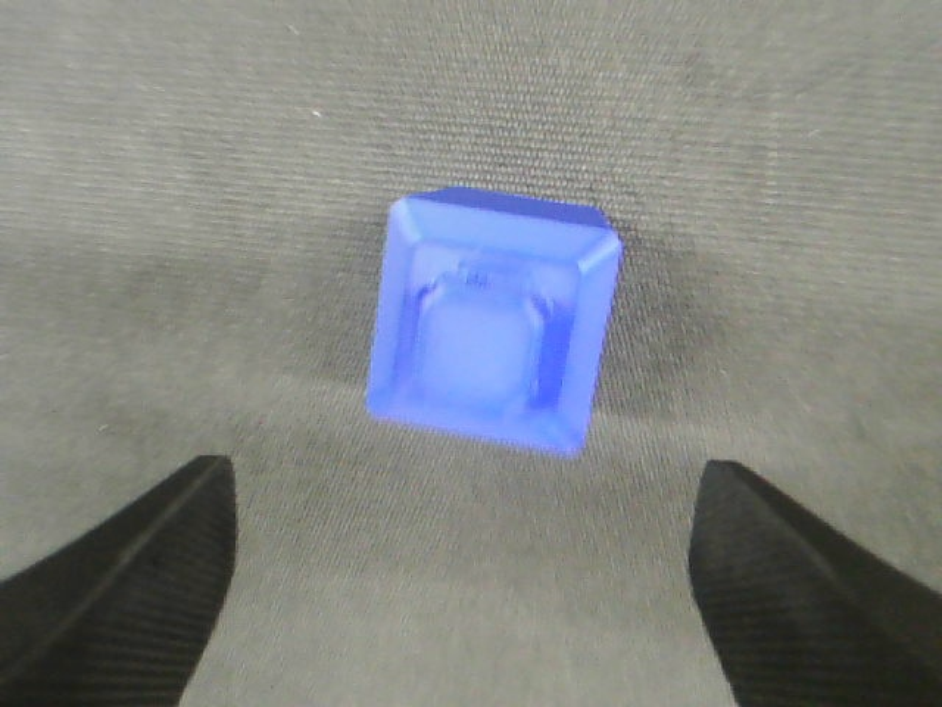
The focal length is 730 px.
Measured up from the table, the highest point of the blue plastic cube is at 9cm.
